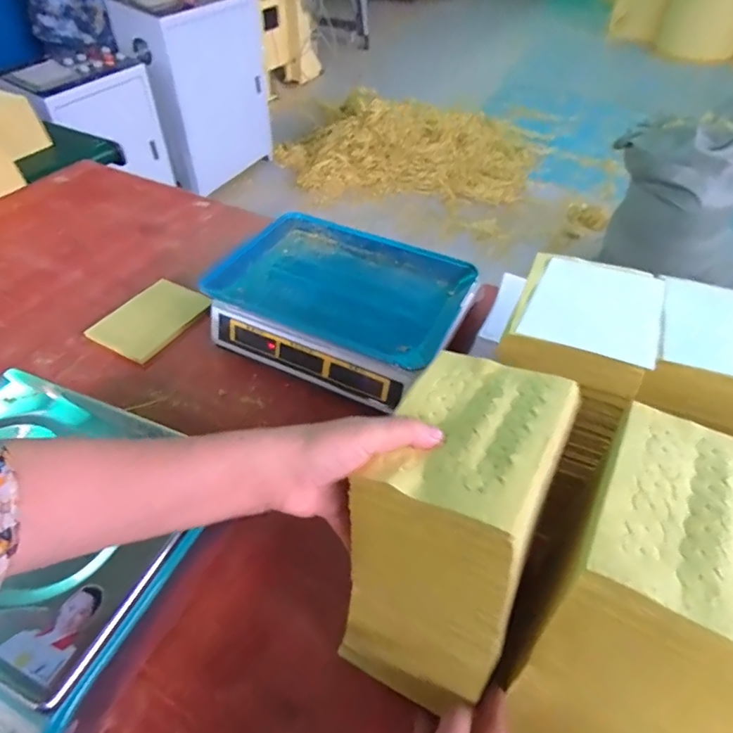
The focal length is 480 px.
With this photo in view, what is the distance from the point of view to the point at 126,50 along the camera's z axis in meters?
2.062

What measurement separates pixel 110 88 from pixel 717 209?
2374mm

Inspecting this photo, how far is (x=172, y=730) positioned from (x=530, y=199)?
277.3 centimetres

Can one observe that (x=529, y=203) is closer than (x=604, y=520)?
No

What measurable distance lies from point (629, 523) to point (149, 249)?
86.9 centimetres

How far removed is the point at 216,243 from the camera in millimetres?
933

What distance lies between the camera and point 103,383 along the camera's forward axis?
0.673 meters

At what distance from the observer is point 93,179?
1047 mm

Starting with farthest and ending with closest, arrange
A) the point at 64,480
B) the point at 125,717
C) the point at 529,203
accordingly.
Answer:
the point at 529,203 > the point at 125,717 > the point at 64,480

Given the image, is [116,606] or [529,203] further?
[529,203]

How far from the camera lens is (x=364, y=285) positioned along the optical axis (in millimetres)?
705

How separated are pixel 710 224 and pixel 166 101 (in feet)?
7.953

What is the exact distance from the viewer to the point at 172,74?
2.239 metres

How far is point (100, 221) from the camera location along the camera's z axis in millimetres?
924

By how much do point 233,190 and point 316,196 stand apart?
0.438 metres

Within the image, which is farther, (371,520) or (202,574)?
(202,574)

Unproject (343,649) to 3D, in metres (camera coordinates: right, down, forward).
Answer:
(-0.021, 0.258, 0.441)

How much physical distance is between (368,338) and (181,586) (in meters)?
0.371

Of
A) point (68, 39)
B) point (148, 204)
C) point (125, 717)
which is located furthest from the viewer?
point (68, 39)

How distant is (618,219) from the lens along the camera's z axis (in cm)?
205.2

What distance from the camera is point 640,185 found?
1.920m

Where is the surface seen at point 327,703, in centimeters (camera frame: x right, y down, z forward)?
(-3.4, 29.3, 42.0)

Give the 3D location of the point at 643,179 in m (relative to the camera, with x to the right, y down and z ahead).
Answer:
(1.086, -0.736, 1.898)
